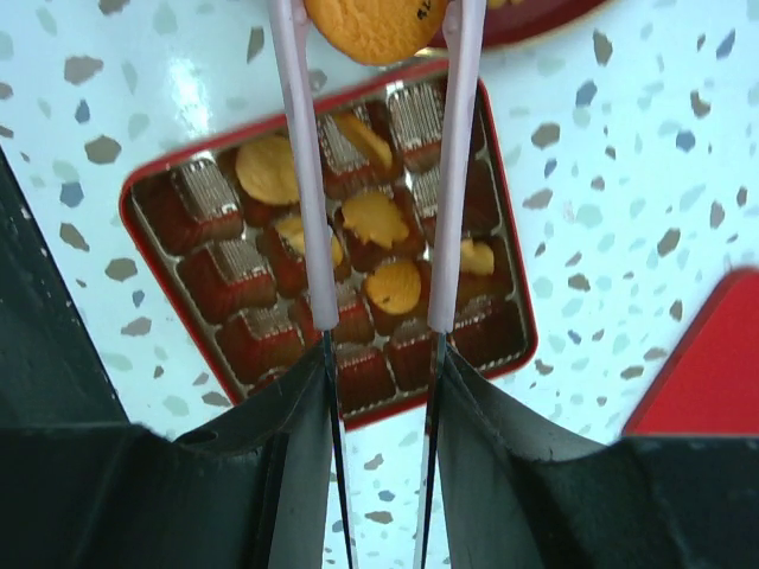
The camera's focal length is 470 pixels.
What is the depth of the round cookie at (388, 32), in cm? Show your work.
Physical size ≈ 3.3 cm
Edges: (321, 32), (435, 32)
Size in pixels = 435 − 321 = 114 px
Depth = focal length × physical size ÷ size in pixels = 470 × 3.3 ÷ 114 = 13.6 cm
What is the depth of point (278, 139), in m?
0.248
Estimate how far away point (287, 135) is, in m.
0.248
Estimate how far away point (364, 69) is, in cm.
25.8
